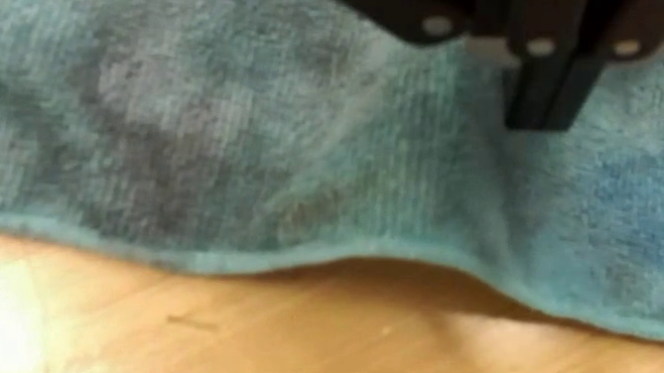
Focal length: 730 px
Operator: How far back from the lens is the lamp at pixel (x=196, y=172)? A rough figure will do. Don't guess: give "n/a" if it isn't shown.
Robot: n/a
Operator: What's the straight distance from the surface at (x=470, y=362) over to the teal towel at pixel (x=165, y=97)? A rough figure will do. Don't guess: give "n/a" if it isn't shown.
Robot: Estimated: 0.10 m.
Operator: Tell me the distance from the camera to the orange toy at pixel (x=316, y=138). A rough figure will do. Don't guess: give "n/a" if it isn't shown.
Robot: n/a
